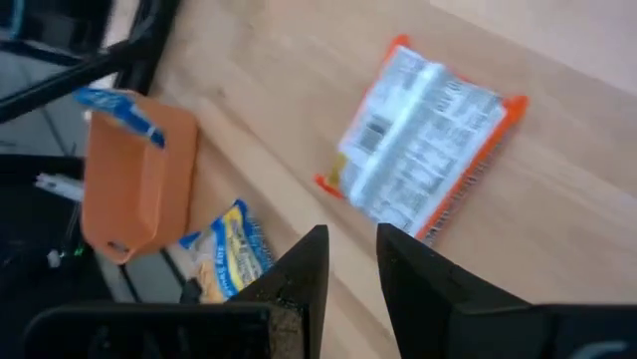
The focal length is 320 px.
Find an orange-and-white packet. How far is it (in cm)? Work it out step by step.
Position in the image: (432, 124)
Opposite edges: (377, 221), (458, 77)
Size in pixels = √((458 - 377)² + (221 - 77)²) = 165 px
Real size ≈ 11.6 cm
Depth = focal length × real size / size in pixels = 320 × 11.6 / 165 = 22.5 cm
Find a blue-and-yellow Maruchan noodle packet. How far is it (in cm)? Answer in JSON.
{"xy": [229, 248], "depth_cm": 34.7}
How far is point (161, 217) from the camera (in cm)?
38.9
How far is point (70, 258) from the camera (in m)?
0.614
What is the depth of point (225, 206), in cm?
39.0
